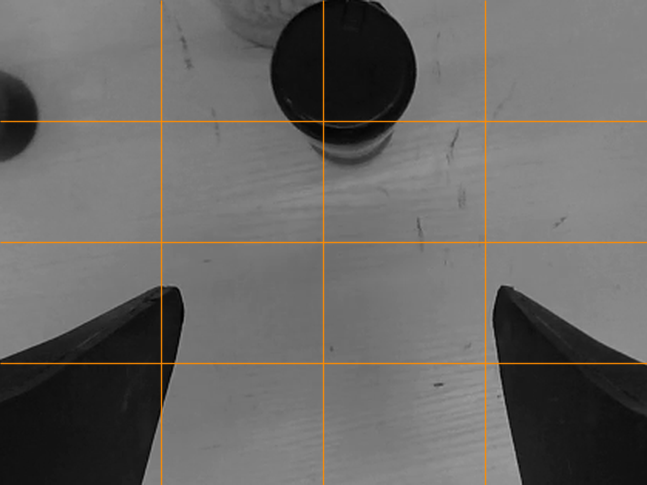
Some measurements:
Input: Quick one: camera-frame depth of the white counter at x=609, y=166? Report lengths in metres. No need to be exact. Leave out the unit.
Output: 0.27
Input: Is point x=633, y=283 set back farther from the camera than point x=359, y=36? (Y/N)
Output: Y
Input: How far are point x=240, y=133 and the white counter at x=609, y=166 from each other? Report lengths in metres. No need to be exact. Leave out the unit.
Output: 0.17
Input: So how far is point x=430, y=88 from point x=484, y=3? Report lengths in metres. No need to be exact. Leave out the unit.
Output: 0.05
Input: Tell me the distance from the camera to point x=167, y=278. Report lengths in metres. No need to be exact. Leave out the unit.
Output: 0.28
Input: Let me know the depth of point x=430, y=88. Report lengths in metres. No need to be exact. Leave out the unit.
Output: 0.27
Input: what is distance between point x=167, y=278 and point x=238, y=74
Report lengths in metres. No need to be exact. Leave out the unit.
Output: 0.10
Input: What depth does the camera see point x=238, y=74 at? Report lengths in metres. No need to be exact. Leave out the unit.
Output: 0.27
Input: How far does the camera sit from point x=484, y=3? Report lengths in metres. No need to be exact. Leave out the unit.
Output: 0.27
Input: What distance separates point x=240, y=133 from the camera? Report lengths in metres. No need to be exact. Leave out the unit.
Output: 0.27
